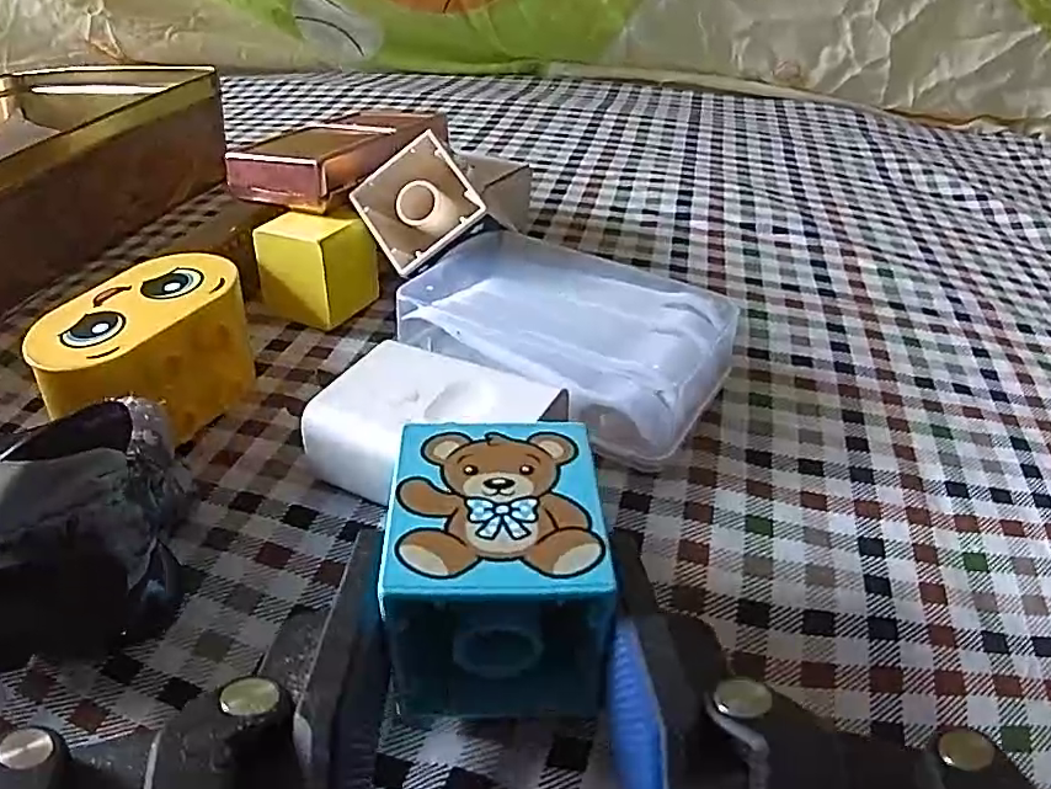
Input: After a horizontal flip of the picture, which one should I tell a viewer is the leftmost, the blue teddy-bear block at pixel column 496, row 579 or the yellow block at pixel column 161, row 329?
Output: the blue teddy-bear block
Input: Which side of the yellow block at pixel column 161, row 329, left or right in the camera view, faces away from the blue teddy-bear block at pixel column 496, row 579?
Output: left
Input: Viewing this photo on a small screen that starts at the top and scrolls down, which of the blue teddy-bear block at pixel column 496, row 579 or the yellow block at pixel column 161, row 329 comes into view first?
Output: the yellow block
